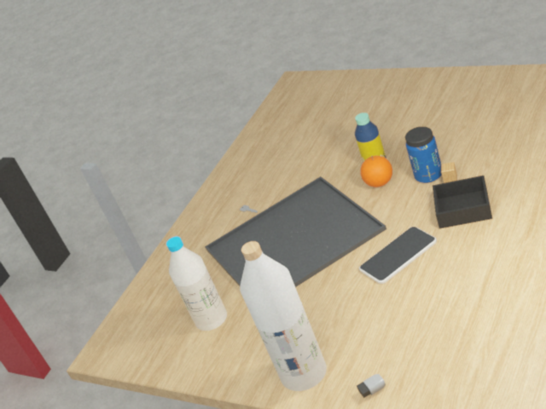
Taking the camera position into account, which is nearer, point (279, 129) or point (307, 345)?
point (307, 345)

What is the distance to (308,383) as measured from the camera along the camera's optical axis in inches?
63.64

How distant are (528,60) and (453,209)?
222.6cm

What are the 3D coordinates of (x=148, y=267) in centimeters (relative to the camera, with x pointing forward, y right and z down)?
(204.7, -28.1, 14.3)

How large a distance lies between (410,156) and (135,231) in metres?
2.048

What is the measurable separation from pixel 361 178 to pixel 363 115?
5.71 inches

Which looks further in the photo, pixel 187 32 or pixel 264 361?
pixel 187 32

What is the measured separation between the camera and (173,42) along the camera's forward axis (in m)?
5.130

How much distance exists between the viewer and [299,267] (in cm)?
188.4

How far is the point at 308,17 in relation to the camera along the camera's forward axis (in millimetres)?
4854

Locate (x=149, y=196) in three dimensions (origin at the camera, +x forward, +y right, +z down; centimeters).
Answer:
(396.3, -53.7, -3.5)

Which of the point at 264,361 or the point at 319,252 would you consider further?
the point at 319,252

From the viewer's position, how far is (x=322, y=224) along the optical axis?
1974 millimetres

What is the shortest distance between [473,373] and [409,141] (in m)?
0.570

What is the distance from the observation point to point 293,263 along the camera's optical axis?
1.901 metres

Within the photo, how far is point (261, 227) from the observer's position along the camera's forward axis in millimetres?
2032

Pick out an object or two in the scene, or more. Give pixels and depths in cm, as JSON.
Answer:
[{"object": "block", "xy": [449, 172], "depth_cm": 193.0}, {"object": "tray", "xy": [461, 202], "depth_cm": 189.0}]

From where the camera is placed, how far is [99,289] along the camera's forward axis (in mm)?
3554
